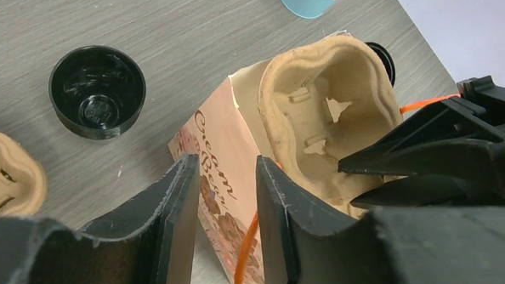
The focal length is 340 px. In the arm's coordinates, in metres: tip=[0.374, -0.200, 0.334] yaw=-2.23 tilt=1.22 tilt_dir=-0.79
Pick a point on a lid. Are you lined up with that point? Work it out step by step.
Lid: pixel (97, 90)
Where the gripper would land, going straight down: (147, 207)
Gap right in the picture ≈ -0.075 m
Gap up in the picture ≈ 0.131 m
Picture right, in the arm's axes = (cos(yaw), sin(yaw)) = (cos(-2.23), sin(-2.23)) = (-0.612, -0.790)
Picture up, in the arm's axes = (-sin(yaw), cos(yaw)) = (0.790, -0.612)
Move = gap right * picture right + gap up * picture up = -0.075 * (-0.612, -0.790) + 0.131 * (0.790, -0.612) = (0.149, -0.021) m
New position = tip + move = (0.374, -0.200) + (0.149, -0.021) = (0.523, -0.221) m
Length of the move = sqrt(0.149^2 + (-0.021)^2) = 0.150 m
Lined up (within 0.02 m)? 0.150 >= 0.02, so no
